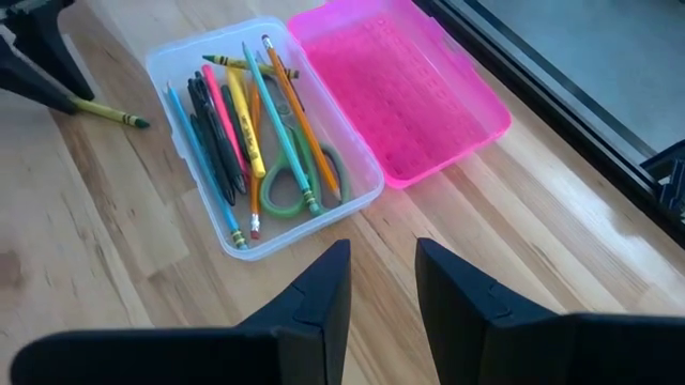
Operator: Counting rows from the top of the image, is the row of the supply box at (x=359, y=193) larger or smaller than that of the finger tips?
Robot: Smaller.
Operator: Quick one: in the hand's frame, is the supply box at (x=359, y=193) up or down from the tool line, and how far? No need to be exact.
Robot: 0.05 m down.
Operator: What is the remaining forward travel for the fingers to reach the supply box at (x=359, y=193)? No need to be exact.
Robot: 0.19 m forward.
